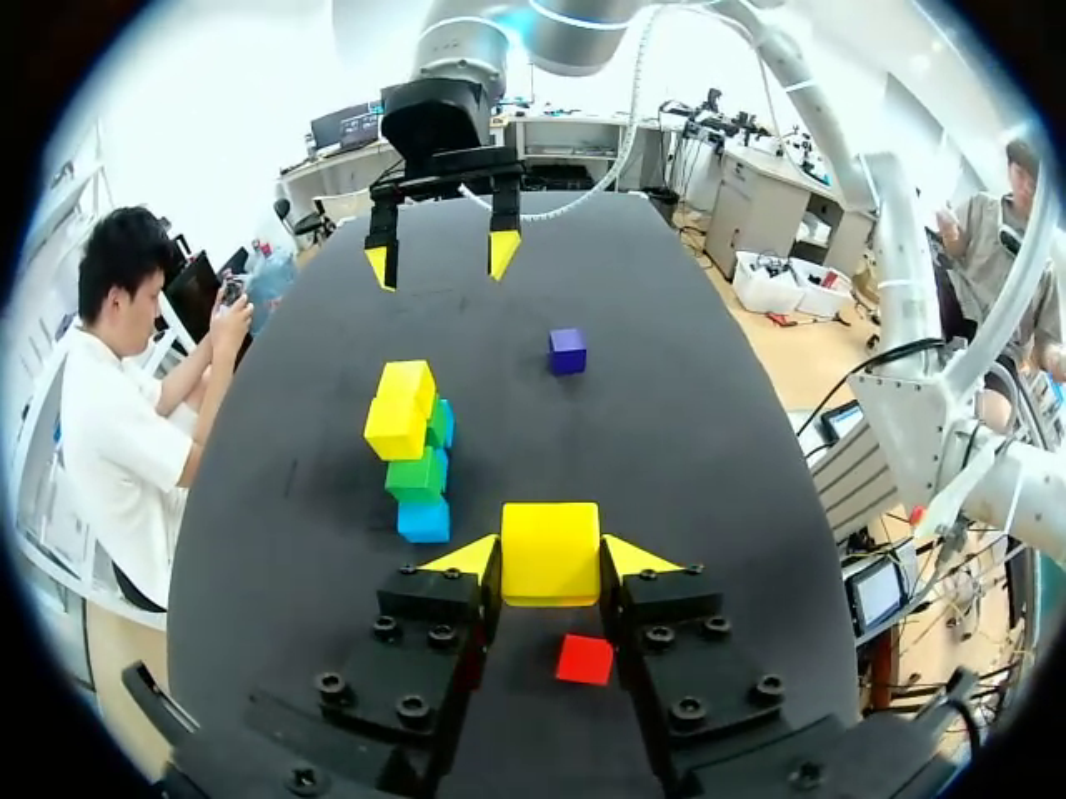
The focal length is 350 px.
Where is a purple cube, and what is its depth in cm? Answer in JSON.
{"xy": [563, 342], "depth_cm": 32.1}
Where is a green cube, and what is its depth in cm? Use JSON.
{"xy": [412, 481], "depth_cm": 20.7}
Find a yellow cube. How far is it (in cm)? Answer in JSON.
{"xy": [550, 540], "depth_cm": 10.5}
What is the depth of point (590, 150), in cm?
216.2
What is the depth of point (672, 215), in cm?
211.7
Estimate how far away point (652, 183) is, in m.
2.400
